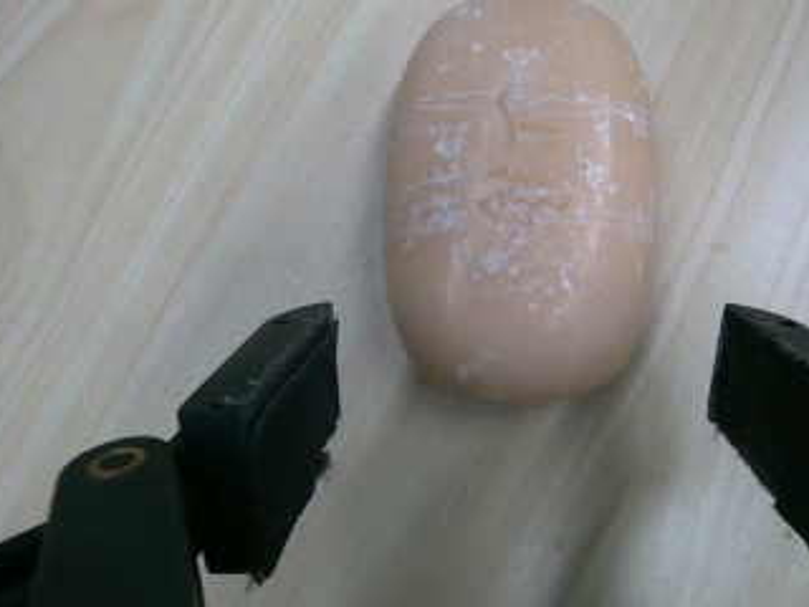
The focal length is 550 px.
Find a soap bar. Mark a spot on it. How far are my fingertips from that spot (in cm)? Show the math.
Where the fingertips would meet: pixel (524, 340), depth ~ 11.4 cm
Soap bar: pixel (519, 188), depth ~ 10.8 cm
Forward = object depth - fingertip depth = 10.8 - 11.4 = -0.6 cm
Right of the fingertips ~ -0.1 cm
Down from the fingertips ~ -3.0 cm
Distance = sqrt(forward**2 + right**2 + down**2) = sqrt((-0.6)**2 + (-0.1)**2 + (-3.0)**2) = 3.1 cm
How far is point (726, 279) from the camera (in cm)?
13.1
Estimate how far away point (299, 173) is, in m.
0.139
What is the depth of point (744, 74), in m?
0.139
